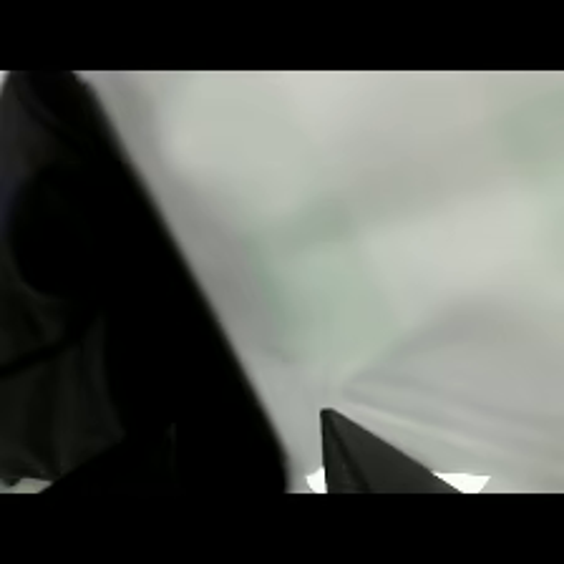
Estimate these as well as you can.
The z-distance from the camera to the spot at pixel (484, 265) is 5 inches.
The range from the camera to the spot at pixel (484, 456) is 6 inches.
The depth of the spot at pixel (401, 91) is 5 inches.
